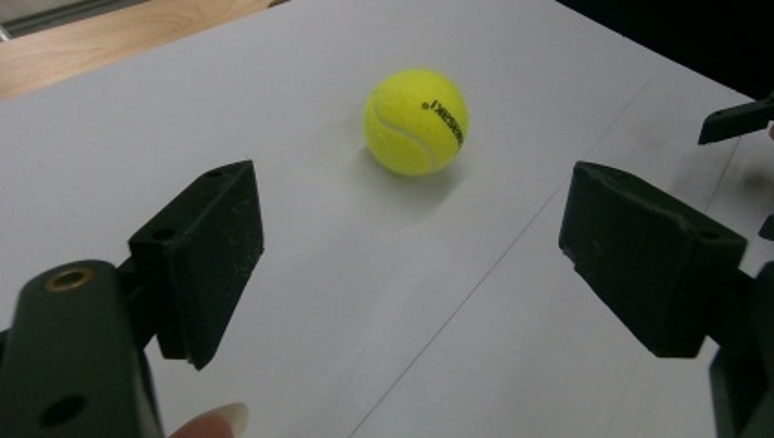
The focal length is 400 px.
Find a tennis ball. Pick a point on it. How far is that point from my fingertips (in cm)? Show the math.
Where the fingertips would meet: at (404, 201), depth ≈ 10.8 cm
Tennis ball: at (415, 117), depth ≈ 22.3 cm
Forward = object depth - fingertip depth = 22.3 - 10.8 = 11.5 cm
Right of the fingertips ≈ 1.1 cm
Down from the fingertips ≈ -5.2 cm
Distance = √(forward² + right² + down²) = √(11.5² + 1.1² + (-5.2)²) = 12.7 cm
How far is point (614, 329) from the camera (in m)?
0.23
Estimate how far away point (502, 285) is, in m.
0.23
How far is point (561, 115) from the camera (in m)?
0.34
